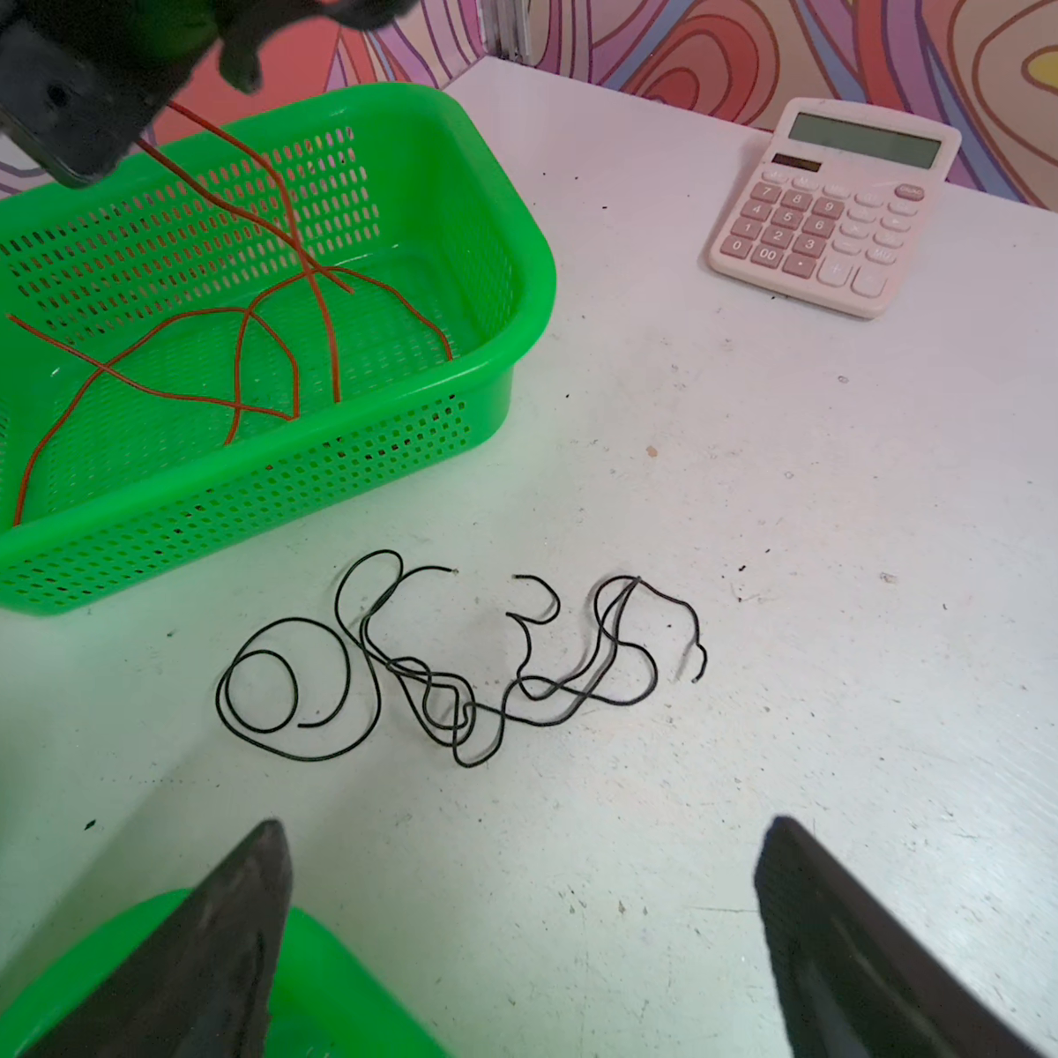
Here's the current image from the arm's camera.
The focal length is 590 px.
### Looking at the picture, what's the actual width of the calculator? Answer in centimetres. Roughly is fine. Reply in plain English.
Best guess: 12 cm.

